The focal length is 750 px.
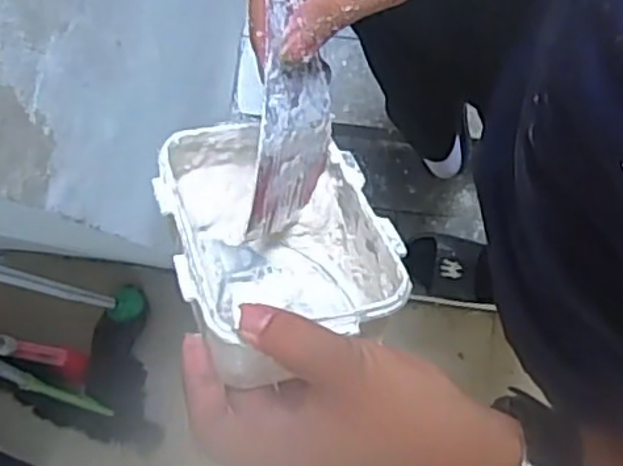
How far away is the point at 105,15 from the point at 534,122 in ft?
1.706

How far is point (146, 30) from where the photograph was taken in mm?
861

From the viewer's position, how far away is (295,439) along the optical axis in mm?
322

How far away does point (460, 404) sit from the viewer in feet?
1.037

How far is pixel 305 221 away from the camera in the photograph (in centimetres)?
40.6

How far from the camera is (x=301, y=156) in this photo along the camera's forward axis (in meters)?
0.380

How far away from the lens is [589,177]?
32.6cm

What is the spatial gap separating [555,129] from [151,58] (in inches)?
24.88

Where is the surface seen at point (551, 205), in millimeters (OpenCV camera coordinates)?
(121, -15, 371)

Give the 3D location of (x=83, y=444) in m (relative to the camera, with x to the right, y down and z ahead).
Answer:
(-0.473, 0.434, 1.640)

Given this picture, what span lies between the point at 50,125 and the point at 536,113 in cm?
45.2

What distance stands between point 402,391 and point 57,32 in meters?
0.499

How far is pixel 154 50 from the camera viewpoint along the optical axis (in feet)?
2.926

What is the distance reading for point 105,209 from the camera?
80.1cm

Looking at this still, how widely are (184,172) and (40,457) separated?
139.3 centimetres

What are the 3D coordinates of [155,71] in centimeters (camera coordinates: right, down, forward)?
(-19.0, -20.1, 90.9)

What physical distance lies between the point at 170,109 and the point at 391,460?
73.2 cm

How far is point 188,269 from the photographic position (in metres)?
0.337
